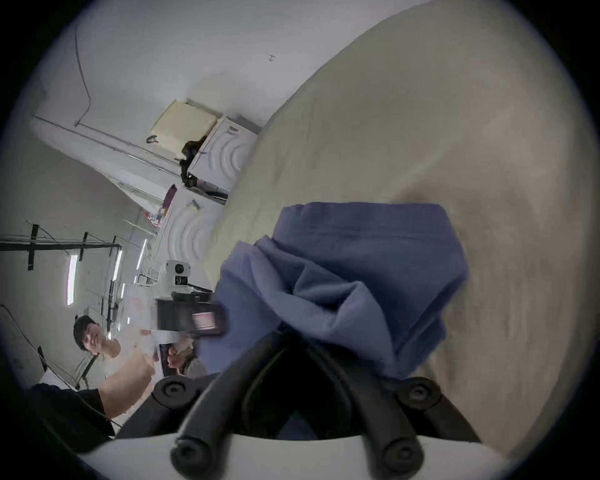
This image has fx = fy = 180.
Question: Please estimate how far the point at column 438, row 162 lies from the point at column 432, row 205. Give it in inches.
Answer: The distance is about 1.3 in.

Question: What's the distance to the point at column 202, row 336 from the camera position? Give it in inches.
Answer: 5.9 in.

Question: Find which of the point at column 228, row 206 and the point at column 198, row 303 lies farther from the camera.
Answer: The point at column 228, row 206, by depth.

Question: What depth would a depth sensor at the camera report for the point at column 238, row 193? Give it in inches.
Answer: 26.2 in, roughly.

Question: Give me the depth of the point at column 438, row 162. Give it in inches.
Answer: About 3.3 in from the camera.

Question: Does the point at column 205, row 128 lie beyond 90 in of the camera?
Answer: No

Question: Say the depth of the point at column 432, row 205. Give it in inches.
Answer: 3.3 in or so.

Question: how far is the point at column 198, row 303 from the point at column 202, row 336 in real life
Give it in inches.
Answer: My estimate is 1.4 in.

